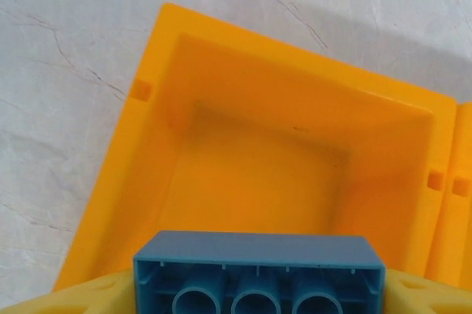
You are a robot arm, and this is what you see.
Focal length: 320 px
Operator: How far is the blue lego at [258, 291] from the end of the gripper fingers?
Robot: It measures 2 cm.
